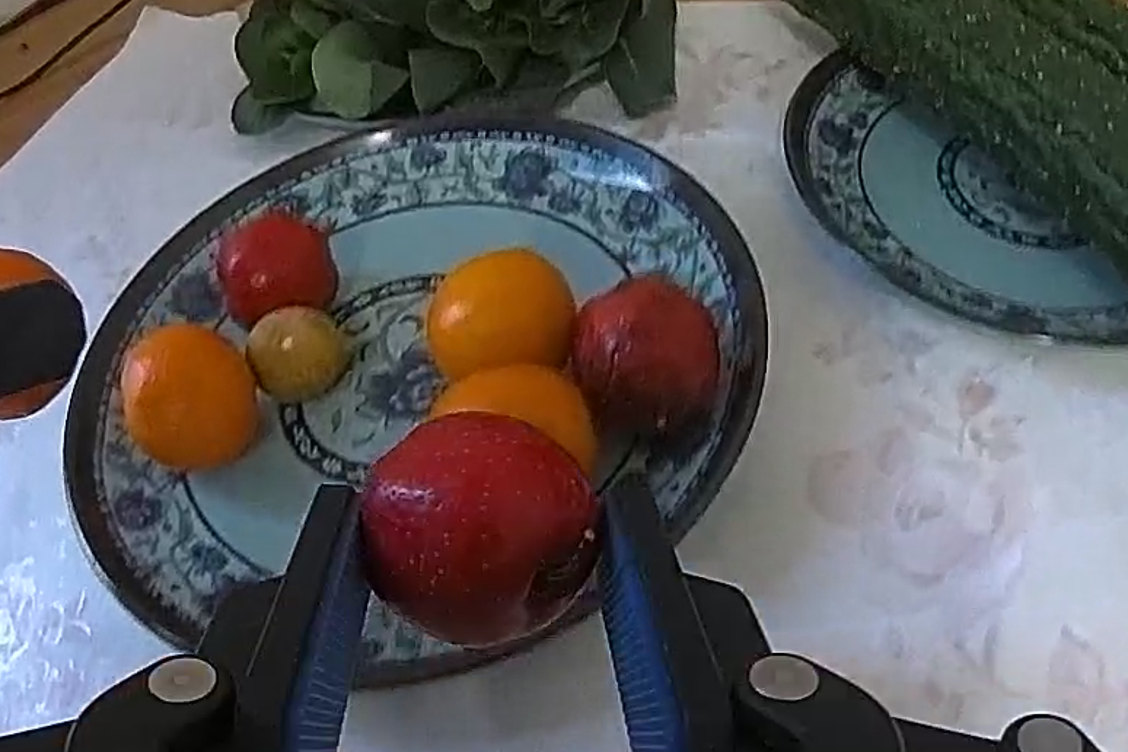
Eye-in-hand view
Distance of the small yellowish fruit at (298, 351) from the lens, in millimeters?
210 millimeters or so.

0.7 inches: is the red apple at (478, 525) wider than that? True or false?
true

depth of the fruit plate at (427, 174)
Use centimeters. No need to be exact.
About 27 centimeters.

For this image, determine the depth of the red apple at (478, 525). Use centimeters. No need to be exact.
11 centimeters.

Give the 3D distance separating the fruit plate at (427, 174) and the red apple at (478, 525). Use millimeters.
~178 millimeters

